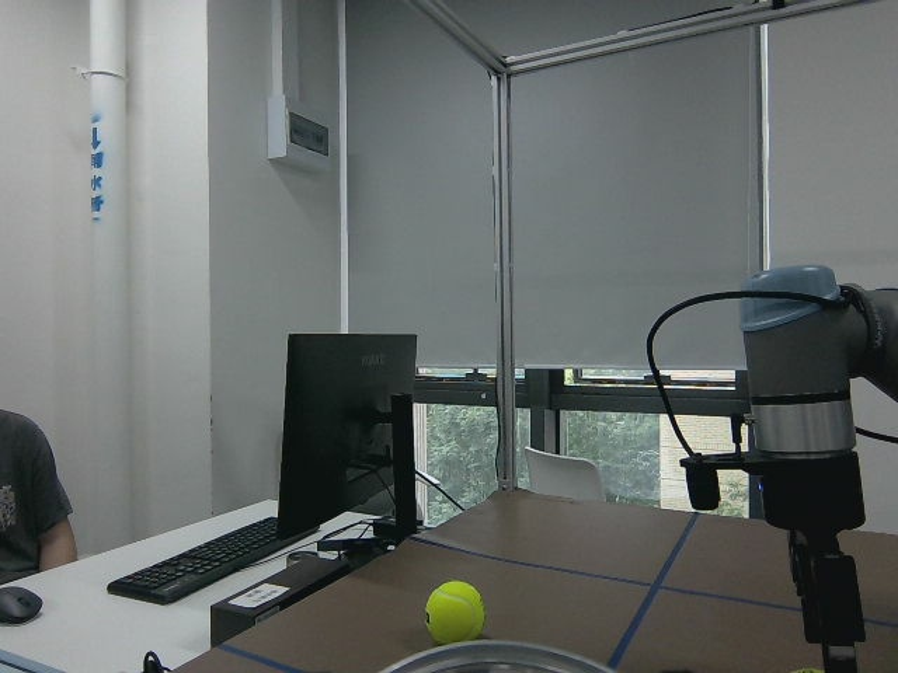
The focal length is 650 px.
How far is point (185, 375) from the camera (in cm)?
224.2
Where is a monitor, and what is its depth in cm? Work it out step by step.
Position in the image: (347, 449)
Edge pixels: (346, 511), (347, 334)
Size in pixels = sqrt((347 - 346)^2 + (511 - 334)^2) = 177 px
Physical size ≈ 31.0 cm
Depth = focal length * physical size / size in pixels = 650 * 31.0 / 177 = 113.8 cm
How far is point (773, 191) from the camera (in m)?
2.160
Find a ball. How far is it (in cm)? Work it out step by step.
Position in the image: (456, 616)
Edge pixels: (425, 616), (483, 606)
Size in pixels = sqrt((483 - 425)^2 + (616 - 606)^2) = 59 px
Physical size ≈ 6.4 cm
Depth = focal length * physical size / size in pixels = 650 * 6.4 / 59 = 70.5 cm
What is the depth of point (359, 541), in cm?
121.3
